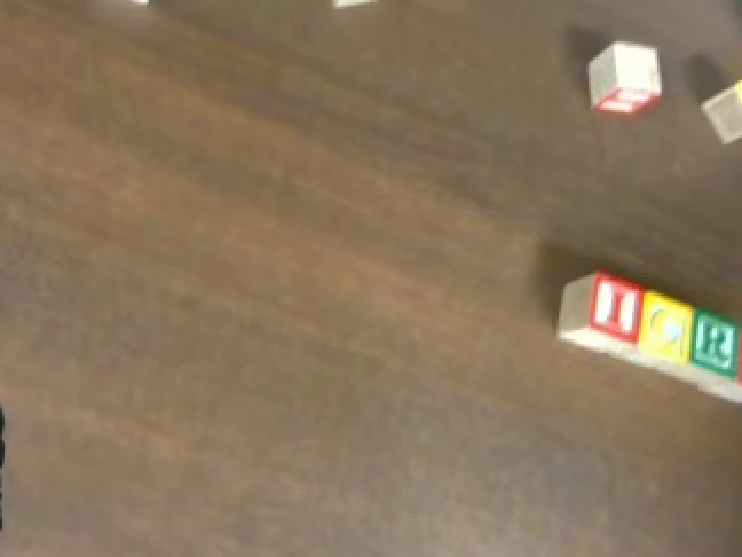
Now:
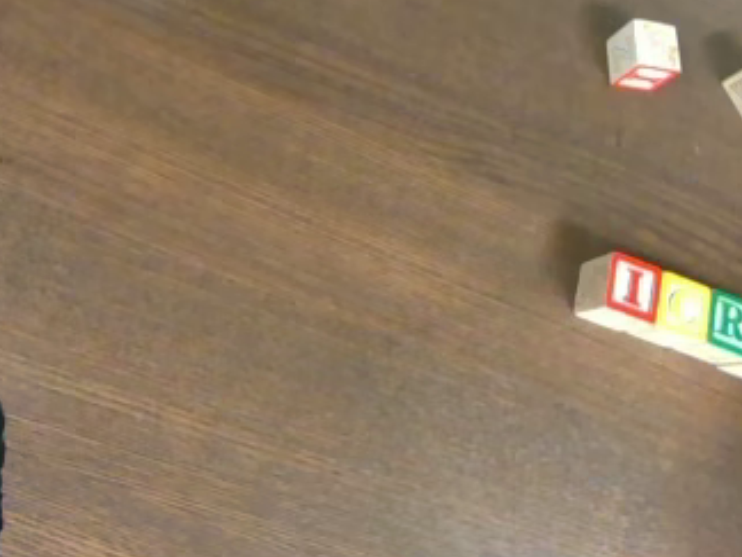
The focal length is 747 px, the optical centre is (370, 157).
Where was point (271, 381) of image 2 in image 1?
[256, 405]
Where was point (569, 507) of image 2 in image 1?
[553, 529]
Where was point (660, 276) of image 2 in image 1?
[642, 296]
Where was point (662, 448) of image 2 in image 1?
[646, 468]
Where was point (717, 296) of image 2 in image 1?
[699, 316]
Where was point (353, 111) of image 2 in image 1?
[338, 134]
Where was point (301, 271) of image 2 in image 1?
[286, 294]
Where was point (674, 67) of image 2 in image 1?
[654, 90]
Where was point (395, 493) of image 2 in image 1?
[379, 517]
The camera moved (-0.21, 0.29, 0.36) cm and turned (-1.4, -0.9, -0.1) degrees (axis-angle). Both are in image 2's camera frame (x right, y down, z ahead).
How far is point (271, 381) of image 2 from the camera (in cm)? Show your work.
Same point in image 1: (256, 405)
Lens distortion: small
Corrected for the turn = (256, 405) rotated by (1.4, 0.9, 0.1) degrees = (268, 384)
Shift in x = 268 - 271 = -3 px, too small to triangulate
Estimated depth ≈ 34.0 cm
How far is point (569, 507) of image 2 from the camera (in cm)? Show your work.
Same point in image 1: (553, 529)
Lens distortion: small
Corrected for the turn = (553, 529) rotated by (1.4, 0.9, 0.1) degrees = (563, 508)
Shift in x = 563 - 569 = -6 px, too small to triangulate
Estimated depth ≈ 36.2 cm
